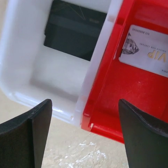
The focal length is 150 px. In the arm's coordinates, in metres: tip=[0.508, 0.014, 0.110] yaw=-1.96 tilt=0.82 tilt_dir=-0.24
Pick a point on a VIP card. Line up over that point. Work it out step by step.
VIP card: at (153, 52)
Spot straight below the gripper: (88, 98)
Gap right in the picture ~ 0.086 m
Gap up in the picture ~ 0.058 m
Picture right, in the arm's axes = (cos(yaw), sin(yaw)) = (cos(-1.96), sin(-1.96)) = (-0.379, -0.925)
Picture up, in the arm's axes = (-sin(yaw), cos(yaw)) = (0.925, -0.379)
Move = gap right * picture right + gap up * picture up = 0.086 * (-0.379, -0.925) + 0.058 * (0.925, -0.379) = (0.021, -0.102) m
New position = tip + move = (0.508, 0.014) + (0.021, -0.102) = (0.529, -0.088) m
Length of the move = sqrt(0.021**2 + (-0.102)**2) = 0.104 m
Lined up before moving (within 0.02 m)? 0.104 >= 0.02, so no
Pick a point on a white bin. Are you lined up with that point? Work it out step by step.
White bin: at (22, 70)
Spot straight below the gripper: (88, 98)
Gap right in the picture ~ -0.102 m
Gap up in the picture ~ 0.034 m
Picture right, in the arm's axes = (cos(yaw), sin(yaw)) = (cos(-1.96), sin(-1.96)) = (-0.379, -0.925)
Picture up, in the arm's axes = (-sin(yaw), cos(yaw)) = (0.925, -0.379)
Move = gap right * picture right + gap up * picture up = -0.102 * (-0.379, -0.925) + 0.034 * (0.925, -0.379) = (0.070, 0.081) m
New position = tip + move = (0.508, 0.014) + (0.070, 0.081) = (0.578, 0.095) m
Length of the move = sqrt(0.070**2 + 0.081**2) = 0.107 m
Lined up (within 0.02 m)? 0.107 >= 0.02, so no
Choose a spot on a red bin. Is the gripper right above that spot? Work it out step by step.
Red bin: at (131, 91)
Spot straight below the gripper: (88, 98)
Gap right in the picture ~ 0.056 m
Gap up in the picture ~ 0.000 m
Picture right, in the arm's axes = (cos(yaw), sin(yaw)) = (cos(-1.96), sin(-1.96)) = (-0.379, -0.925)
Picture up, in the arm's axes = (-sin(yaw), cos(yaw)) = (0.925, -0.379)
Move = gap right * picture right + gap up * picture up = 0.056 * (-0.379, -0.925) + 0.000 * (0.925, -0.379) = (-0.021, -0.052) m
New position = tip + move = (0.508, 0.014) + (-0.021, -0.052) = (0.487, -0.038) m
Length of the move = sqrt((-0.021)**2 + (-0.052)**2) = 0.056 m
Lined up (within 0.02 m)? 0.056 >= 0.02, so no
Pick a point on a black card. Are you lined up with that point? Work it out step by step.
Black card: at (75, 29)
Spot straight below the gripper: (88, 98)
Gap right in the picture ~ -0.028 m
Gap up in the picture ~ 0.093 m
Picture right, in the arm's axes = (cos(yaw), sin(yaw)) = (cos(-1.96), sin(-1.96)) = (-0.379, -0.925)
Picture up, in the arm's axes = (-sin(yaw), cos(yaw)) = (0.925, -0.379)
Move = gap right * picture right + gap up * picture up = -0.028 * (-0.379, -0.925) + 0.093 * (0.925, -0.379) = (0.097, -0.009) m
New position = tip + move = (0.508, 0.014) + (0.097, -0.009) = (0.605, 0.005) m
Length of the move = sqrt(0.097**2 + (-0.009)**2) = 0.097 m
Lined up (within 0.02 m)? 0.097 >= 0.02, so no
